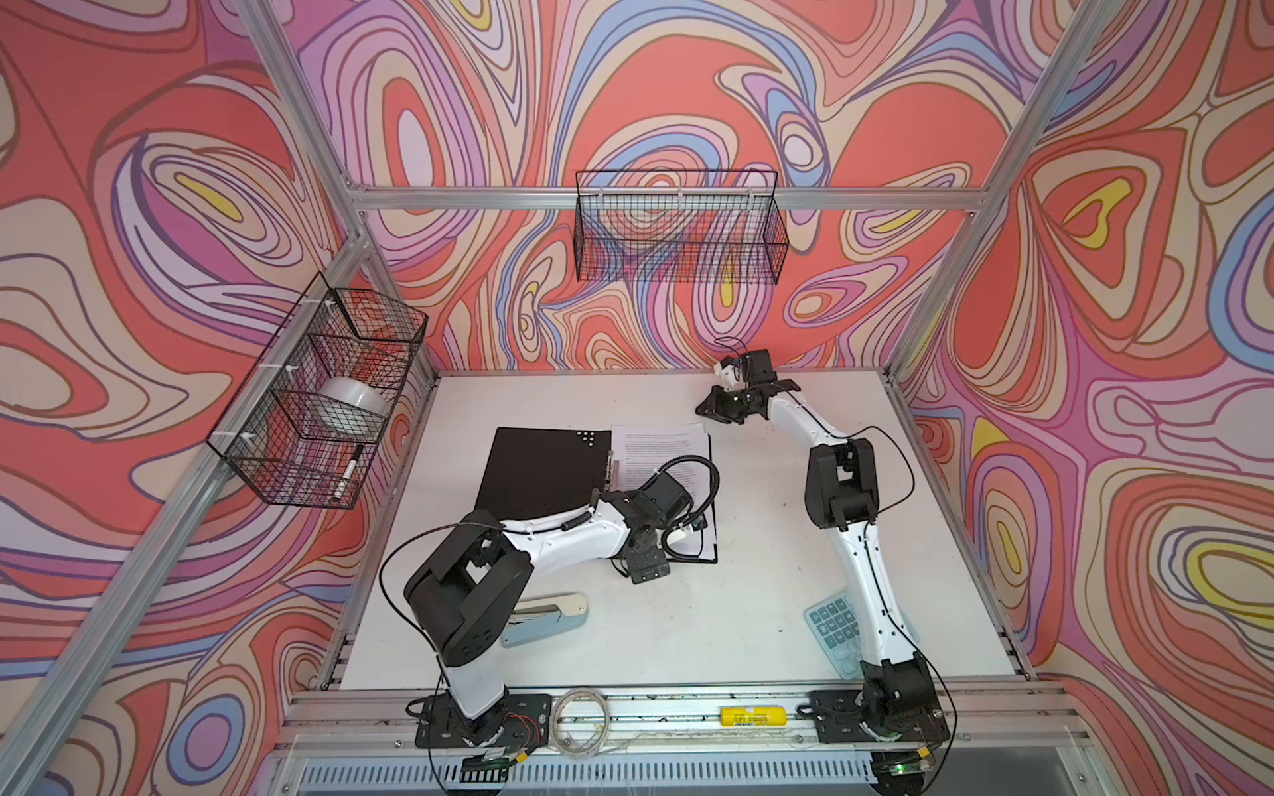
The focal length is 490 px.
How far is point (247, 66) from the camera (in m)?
0.723
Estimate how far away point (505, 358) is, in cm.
124.0
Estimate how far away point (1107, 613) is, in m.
0.699
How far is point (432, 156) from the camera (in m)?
0.884
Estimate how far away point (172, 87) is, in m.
0.581
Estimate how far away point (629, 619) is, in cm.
84.6
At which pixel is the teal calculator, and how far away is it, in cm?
(833, 620), 83.4 cm
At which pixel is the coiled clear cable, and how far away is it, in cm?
(557, 734), 73.2 cm
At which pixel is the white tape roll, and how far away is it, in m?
(353, 391), 0.754 m
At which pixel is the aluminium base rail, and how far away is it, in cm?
(998, 717), 76.7 cm
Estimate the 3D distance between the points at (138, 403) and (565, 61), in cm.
75.6
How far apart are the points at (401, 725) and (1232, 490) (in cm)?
112.9
